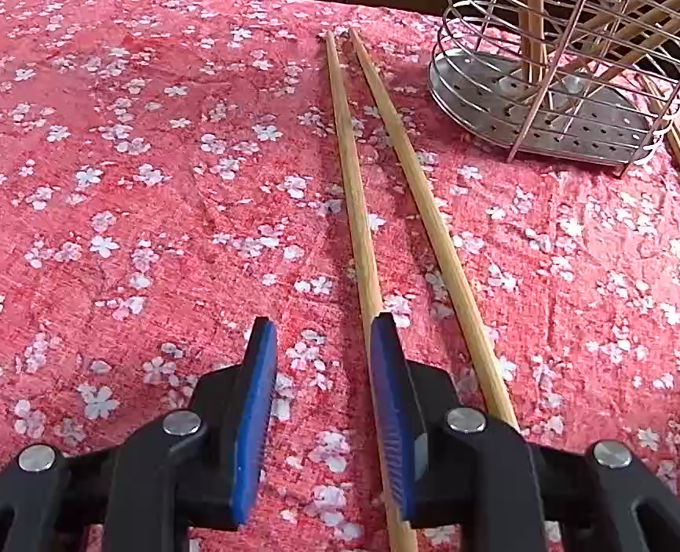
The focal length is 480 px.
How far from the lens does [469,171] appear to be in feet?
0.682

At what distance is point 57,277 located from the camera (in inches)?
5.74

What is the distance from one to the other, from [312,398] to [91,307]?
0.076 meters

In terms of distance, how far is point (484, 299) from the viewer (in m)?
0.169

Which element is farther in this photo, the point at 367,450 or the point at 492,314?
the point at 492,314

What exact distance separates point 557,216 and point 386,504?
0.478ft

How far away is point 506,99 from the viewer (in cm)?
23.0

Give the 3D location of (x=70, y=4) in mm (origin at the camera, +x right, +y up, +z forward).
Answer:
(-181, 176, 249)

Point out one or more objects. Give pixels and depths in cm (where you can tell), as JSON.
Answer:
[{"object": "wire utensil holder", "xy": [586, 29]}, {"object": "red flowered tablecloth", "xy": [13, 186], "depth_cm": 16.3}]

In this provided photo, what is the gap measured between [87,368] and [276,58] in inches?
7.19

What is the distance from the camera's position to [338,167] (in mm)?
197

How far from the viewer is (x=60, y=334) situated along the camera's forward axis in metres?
0.135

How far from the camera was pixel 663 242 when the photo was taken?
205 millimetres

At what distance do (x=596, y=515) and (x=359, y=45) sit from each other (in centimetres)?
25.1

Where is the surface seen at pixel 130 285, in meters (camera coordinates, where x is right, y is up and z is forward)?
(-0.069, -0.005, 0.150)

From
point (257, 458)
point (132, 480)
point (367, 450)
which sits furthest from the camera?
point (367, 450)

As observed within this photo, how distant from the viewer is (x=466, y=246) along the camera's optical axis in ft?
0.600

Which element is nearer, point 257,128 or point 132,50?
point 257,128
